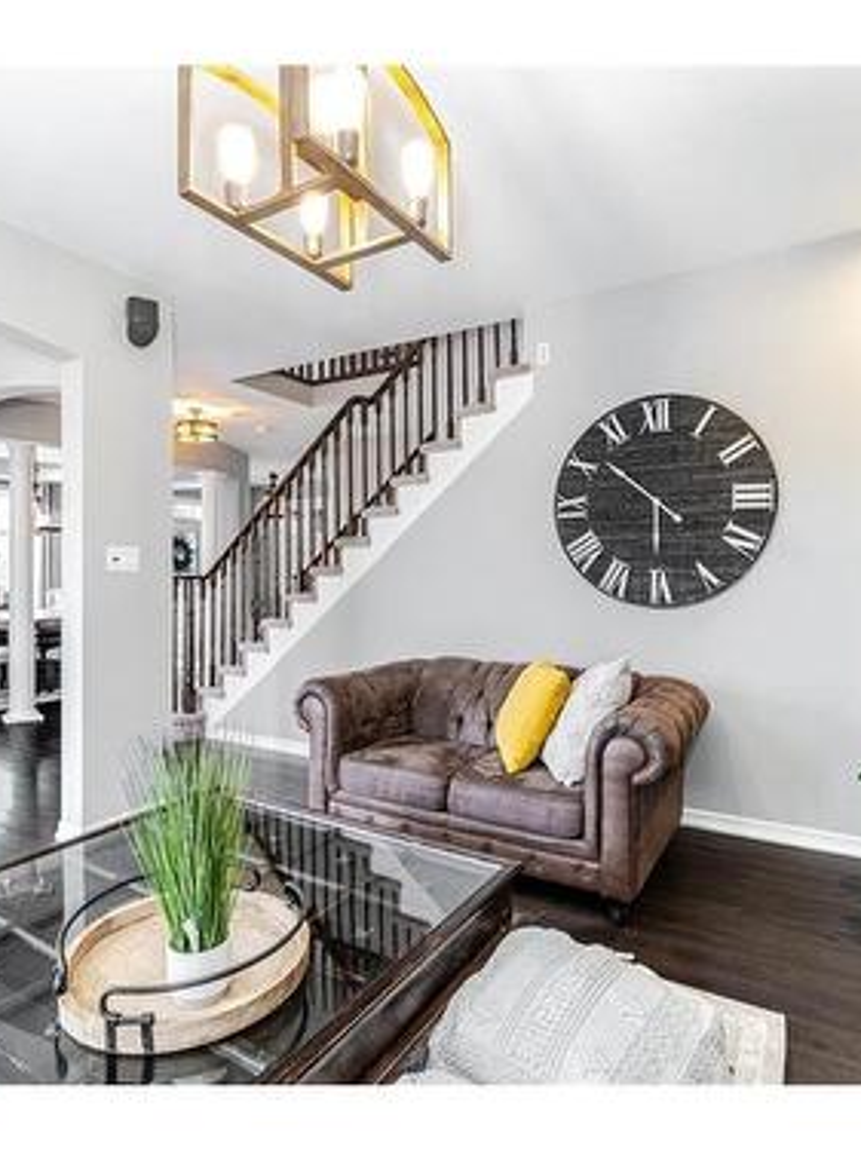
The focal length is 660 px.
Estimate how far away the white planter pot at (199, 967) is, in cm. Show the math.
Opposite edges: (164, 962), (233, 962)
Actual size ≈ 12.1 cm
Apparent size = 233 − 164 = 69 px
Distance from the camera = focal length × actual size ÷ apparent size = 660 × 12.1 ÷ 69 = 115.7 cm
